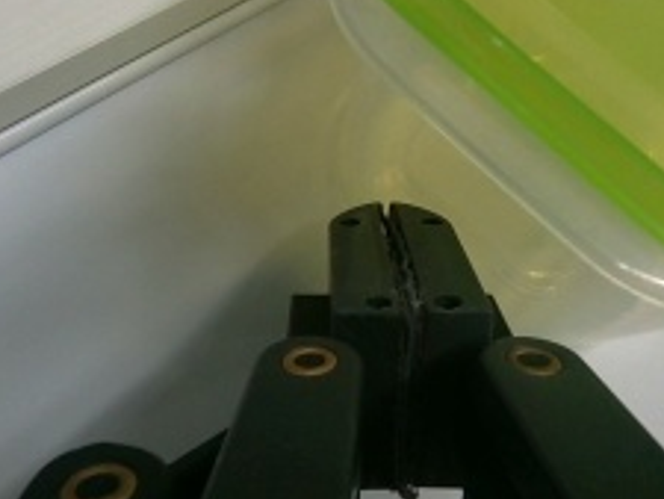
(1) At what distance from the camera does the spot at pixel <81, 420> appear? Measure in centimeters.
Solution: 10.0 centimeters
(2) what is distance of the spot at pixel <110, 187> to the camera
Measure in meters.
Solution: 0.119 meters
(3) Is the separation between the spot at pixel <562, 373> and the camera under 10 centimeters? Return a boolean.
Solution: True
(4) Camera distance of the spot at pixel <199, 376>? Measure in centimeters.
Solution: 10.7 centimeters
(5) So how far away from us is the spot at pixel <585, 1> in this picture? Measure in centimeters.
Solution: 17.4 centimeters
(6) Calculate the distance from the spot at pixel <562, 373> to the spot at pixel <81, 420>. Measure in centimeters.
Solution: 7.2 centimeters
